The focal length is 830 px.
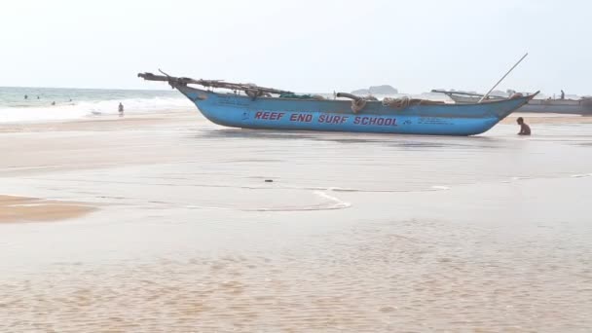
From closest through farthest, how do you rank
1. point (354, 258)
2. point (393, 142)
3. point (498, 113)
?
point (354, 258), point (393, 142), point (498, 113)

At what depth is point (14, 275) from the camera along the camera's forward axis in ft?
16.8

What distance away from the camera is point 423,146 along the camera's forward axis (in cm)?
1922

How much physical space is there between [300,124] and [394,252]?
1966cm

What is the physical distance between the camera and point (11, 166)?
43.7 ft

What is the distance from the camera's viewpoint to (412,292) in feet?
15.7

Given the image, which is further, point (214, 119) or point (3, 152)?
point (214, 119)

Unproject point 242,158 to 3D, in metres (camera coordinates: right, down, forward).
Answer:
(-0.96, -0.15, 15.02)

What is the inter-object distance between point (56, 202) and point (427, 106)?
1820 centimetres

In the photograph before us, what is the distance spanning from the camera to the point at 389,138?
74.4 feet

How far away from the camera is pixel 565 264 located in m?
5.58

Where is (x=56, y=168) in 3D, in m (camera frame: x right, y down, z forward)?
(-3.65, 0.04, 12.69)

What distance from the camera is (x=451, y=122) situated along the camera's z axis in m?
25.2

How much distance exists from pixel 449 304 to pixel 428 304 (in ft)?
0.36

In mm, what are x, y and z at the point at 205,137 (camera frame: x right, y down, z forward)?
(-2399, -765, 22156)

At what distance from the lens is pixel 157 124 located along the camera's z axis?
31.9 m

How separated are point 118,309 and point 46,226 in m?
2.91

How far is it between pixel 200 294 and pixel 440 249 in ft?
7.05

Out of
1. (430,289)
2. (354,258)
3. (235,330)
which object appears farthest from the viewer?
(354,258)

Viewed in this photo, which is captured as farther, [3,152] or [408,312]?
[3,152]

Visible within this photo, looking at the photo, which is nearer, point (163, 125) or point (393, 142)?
point (393, 142)

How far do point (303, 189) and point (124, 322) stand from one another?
19.7 feet

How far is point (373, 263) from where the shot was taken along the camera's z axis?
562 centimetres
